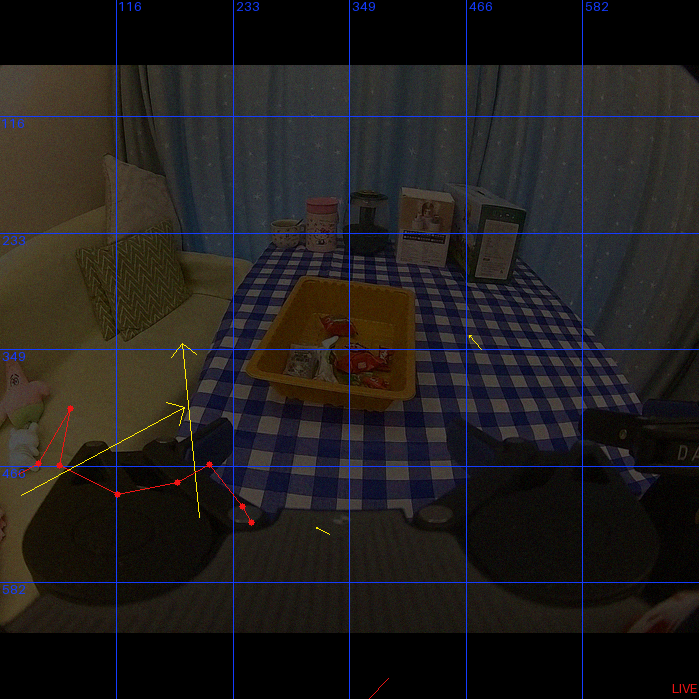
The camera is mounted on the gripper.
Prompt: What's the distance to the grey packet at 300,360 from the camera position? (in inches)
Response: 19in

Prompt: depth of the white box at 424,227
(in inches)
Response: 30in

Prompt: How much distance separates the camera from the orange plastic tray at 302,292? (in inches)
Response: 23in

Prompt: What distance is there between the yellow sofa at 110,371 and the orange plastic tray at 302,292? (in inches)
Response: 32in

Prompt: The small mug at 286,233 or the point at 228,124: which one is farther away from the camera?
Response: The point at 228,124

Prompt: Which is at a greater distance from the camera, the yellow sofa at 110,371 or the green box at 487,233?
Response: The yellow sofa

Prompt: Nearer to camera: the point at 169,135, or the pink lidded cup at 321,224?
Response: The pink lidded cup at 321,224

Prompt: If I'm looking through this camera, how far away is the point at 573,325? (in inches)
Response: 25in

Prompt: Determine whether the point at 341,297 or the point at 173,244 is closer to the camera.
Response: The point at 341,297

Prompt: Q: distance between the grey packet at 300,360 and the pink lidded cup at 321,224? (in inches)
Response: 19in

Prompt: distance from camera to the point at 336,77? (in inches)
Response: 32in

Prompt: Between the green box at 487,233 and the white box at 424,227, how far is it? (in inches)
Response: 6in

